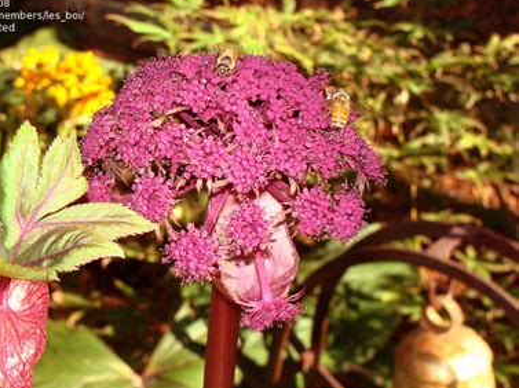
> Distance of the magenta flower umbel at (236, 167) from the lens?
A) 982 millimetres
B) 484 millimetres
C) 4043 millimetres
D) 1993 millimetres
B) 484 millimetres
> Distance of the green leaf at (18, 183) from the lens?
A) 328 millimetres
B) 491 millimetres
B) 491 millimetres
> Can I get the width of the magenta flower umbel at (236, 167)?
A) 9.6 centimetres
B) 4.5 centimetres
A) 9.6 centimetres
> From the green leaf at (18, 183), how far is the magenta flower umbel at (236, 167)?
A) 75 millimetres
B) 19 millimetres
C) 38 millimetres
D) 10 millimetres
A) 75 millimetres
